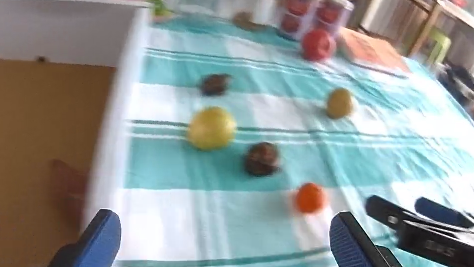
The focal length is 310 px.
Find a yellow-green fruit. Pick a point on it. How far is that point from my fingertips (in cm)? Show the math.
Where the fingertips would meet: pixel (222, 211), depth ≈ 13.1 cm
Yellow-green fruit: pixel (211, 128), depth ≈ 33.2 cm
Ahead = object depth − fingertip depth = 33.2 − 13.1 = 20.1 cm
Right of the fingertips ≈ -1.2 cm
Down from the fingertips ≈ -3.8 cm
Distance = √(ahead² + right² + down²) = √(20.1² + (-1.2)² + (-3.8)²) = 20.5 cm
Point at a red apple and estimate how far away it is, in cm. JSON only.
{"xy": [316, 45], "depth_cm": 57.4}
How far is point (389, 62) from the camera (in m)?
0.689
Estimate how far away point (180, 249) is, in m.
0.261
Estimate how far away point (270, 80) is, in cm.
50.7
